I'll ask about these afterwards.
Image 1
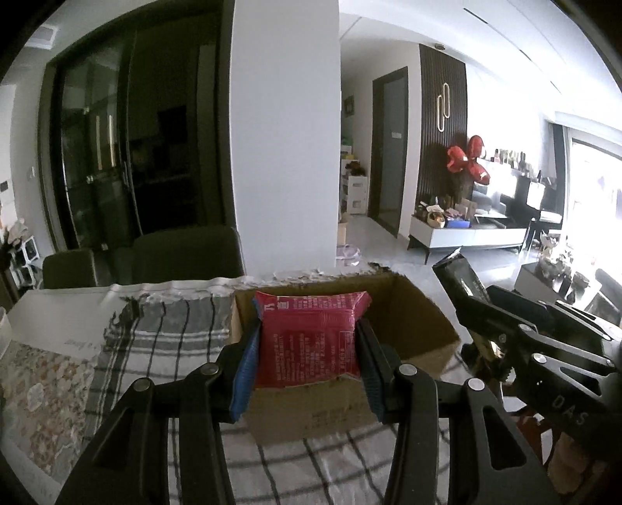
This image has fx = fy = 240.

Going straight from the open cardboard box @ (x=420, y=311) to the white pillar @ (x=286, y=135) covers 1148 millimeters.
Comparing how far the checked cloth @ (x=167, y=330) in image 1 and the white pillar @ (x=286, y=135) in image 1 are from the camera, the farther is the white pillar.
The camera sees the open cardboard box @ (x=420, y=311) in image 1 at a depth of 282 millimeters.
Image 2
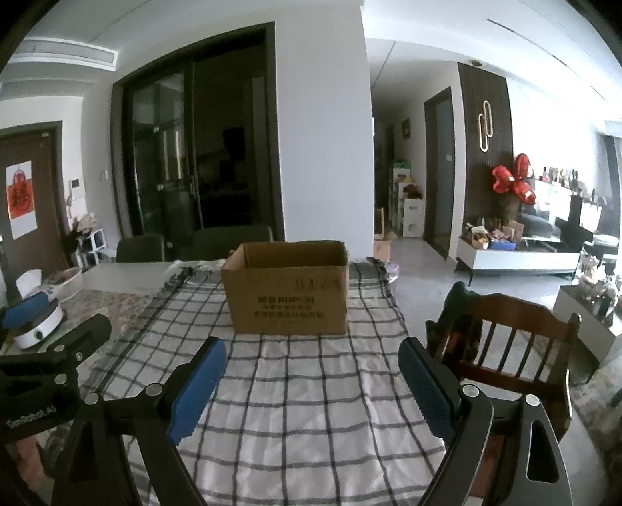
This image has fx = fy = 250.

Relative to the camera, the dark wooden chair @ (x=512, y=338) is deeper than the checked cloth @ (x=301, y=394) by 59 millimeters.
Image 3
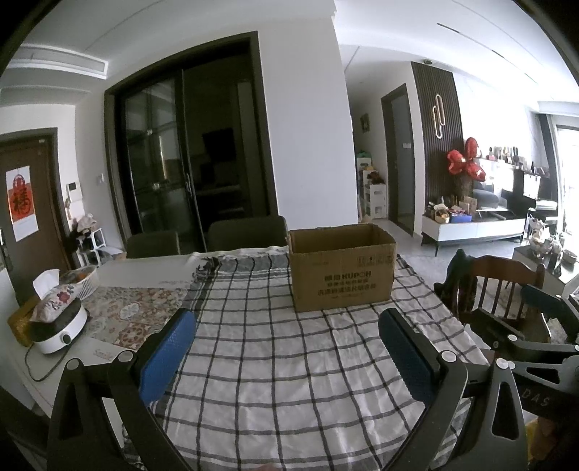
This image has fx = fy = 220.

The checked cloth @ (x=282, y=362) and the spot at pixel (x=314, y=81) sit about 1667 millimeters from each other.
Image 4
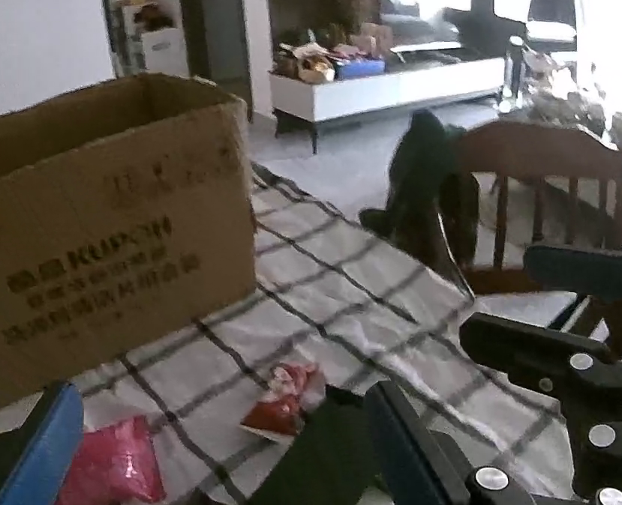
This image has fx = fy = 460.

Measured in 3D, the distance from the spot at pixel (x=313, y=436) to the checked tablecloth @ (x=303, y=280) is 155 millimeters.
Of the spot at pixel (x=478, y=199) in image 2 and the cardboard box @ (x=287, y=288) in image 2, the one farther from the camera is the spot at pixel (x=478, y=199) in image 2.
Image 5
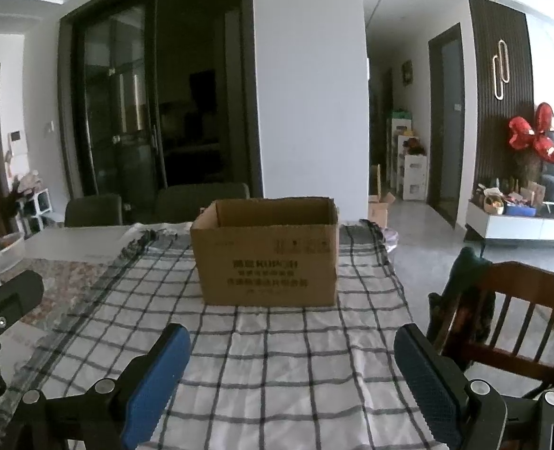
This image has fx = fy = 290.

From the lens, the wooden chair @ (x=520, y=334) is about 387 millimeters away.
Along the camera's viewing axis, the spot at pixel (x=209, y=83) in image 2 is 1460 millimeters out.
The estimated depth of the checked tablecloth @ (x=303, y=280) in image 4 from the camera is 362 millimeters.
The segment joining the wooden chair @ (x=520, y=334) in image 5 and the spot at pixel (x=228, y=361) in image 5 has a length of 538 millimeters.
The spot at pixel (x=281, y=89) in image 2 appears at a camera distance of 1327 millimeters.
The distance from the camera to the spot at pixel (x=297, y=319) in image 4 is 327 millimeters.
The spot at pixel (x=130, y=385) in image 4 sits 269 millimeters from the camera.
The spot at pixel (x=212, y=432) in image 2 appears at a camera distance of 257 millimeters.
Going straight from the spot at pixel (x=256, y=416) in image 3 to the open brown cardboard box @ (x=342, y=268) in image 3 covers 323 millimeters.
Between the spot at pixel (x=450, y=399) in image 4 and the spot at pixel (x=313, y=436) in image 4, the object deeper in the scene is the spot at pixel (x=450, y=399) in image 4.
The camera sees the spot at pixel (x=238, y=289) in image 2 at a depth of 441 millimeters.
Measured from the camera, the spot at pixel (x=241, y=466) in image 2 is 210 millimeters away.
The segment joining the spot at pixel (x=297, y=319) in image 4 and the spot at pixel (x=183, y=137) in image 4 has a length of 152 millimeters.
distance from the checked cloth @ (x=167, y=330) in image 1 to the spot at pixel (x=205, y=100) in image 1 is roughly 1295 millimeters
